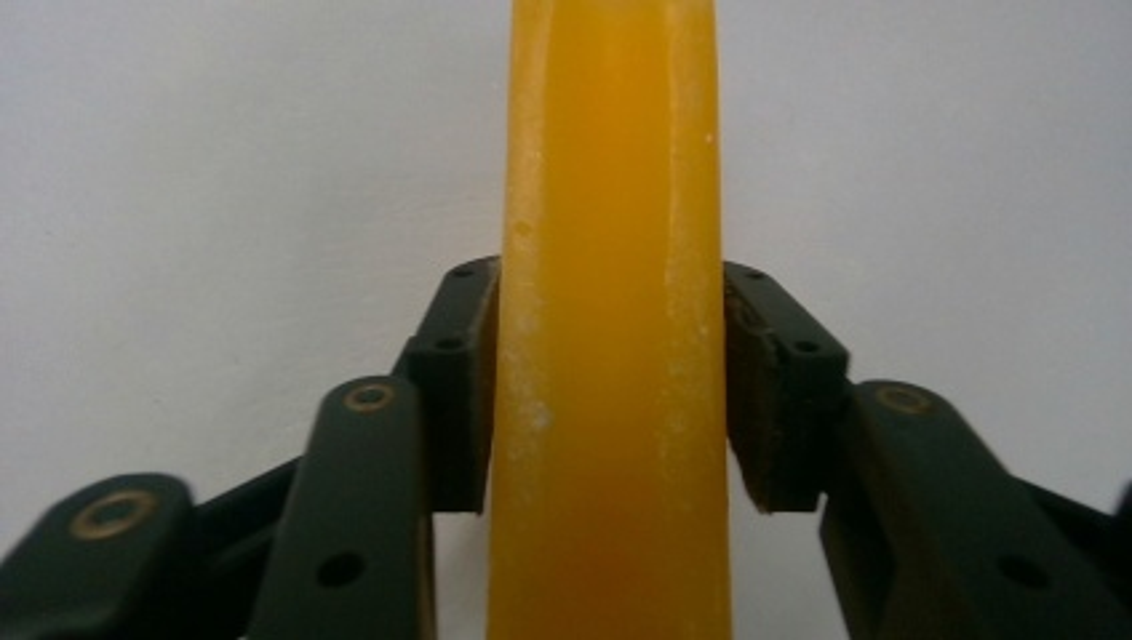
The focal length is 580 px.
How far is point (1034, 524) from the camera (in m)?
0.054
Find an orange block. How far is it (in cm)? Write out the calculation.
Position in the image: (612, 321)
Edge pixels: (500, 320), (722, 320)
Size in the image = 722 - 500 = 222 px
True size ≈ 3.3 cm
Distance = focal length * true size / size in the image = 580 * 3.3 / 222 = 8.6 cm
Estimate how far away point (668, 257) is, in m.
0.086
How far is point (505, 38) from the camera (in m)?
0.154
